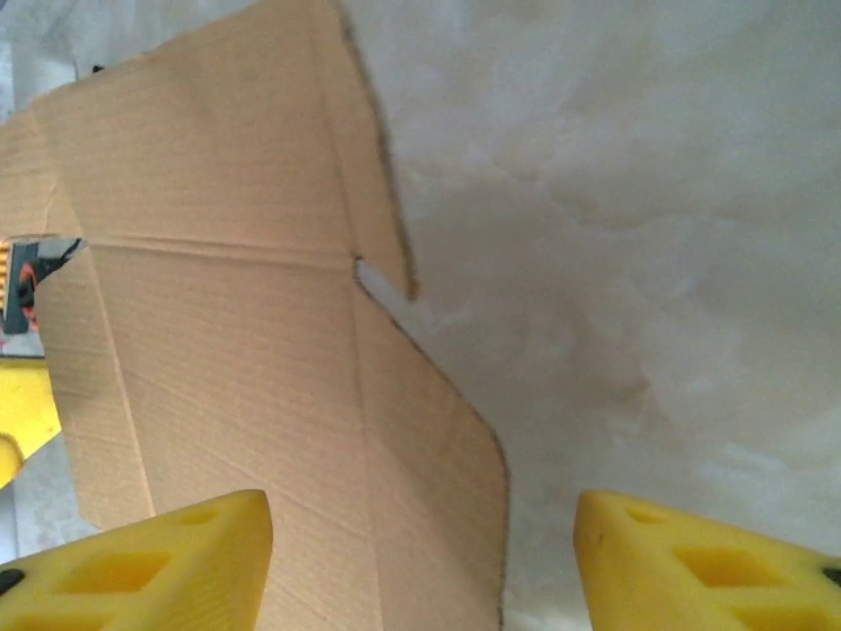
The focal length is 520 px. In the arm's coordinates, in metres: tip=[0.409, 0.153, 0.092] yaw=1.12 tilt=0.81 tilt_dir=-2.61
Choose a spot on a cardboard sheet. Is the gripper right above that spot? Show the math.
Cardboard sheet: pixel (381, 463)
Spot straight below the gripper: (596, 431)
Error right in the picture ≈ -0.077 m
Error up in the picture ≈ -0.022 m
Picture right, in the arm's axes = (cos(yaw), sin(yaw)) = (cos(1.12), sin(1.12)) = (0.436, 0.900)
Picture up, in the arm's axes = (-sin(yaw), cos(yaw)) = (-0.900, 0.436)
Move = error right * picture right + error up * picture up = -0.077 * (0.436, 0.900) + (-0.022) * (-0.900, 0.436) = (-0.014, -0.079) m
New position = tip + move = (0.409, 0.153) + (-0.014, -0.079) = (0.395, 0.074) m
Length of the move = sqrt((-0.014)^2 + (-0.079)^2) = 0.080 m
Lined up (within 0.02 m)? 0.080 >= 0.02, so no
